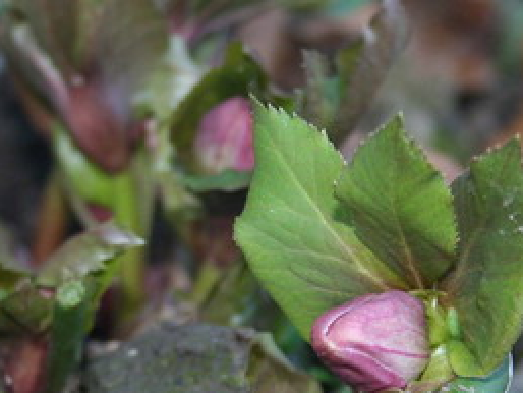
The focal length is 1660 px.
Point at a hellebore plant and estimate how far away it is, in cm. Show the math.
Location: (395, 263)
Opposite edges: (257, 137), (509, 373)
Size in pixels = √((509 - 257)² + (373 - 137)²) = 345 px
Physical size ≈ 6.9 cm
Distance = focal length · physical size / size in pixels = 1660 · 6.9 / 345 = 33.2 cm
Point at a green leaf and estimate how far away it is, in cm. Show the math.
Location: (495, 257)
Opposite edges: (483, 375), (507, 143)
Size in pixels = √((507 - 483)² + (375 - 143)²) = 233 px
Physical size ≈ 4.5 cm
Distance = focal length · physical size / size in pixels = 1660 · 4.5 / 233 = 32.1 cm
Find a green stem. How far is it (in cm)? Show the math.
Location: (137, 225)
Opposite edges: (131, 322), (133, 161)
Size in pixels = √((133 - 131)² + (322 - 161)²) = 161 px
Physical size ≈ 4.1 cm
Distance = focal length · physical size / size in pixels = 1660 · 4.1 / 161 = 42.3 cm
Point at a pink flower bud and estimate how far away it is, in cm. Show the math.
Location: (375, 341)
Opposite edges: (314, 347), (426, 334)
Size in pixels = √((426 - 314)² + (347 - 334)²) = 113 px
Physical size ≈ 2.2 cm
Distance = focal length · physical size / size in pixels = 1660 · 2.2 / 113 = 32.3 cm
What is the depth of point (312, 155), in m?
0.327
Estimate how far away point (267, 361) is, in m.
0.304
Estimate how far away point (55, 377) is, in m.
0.376
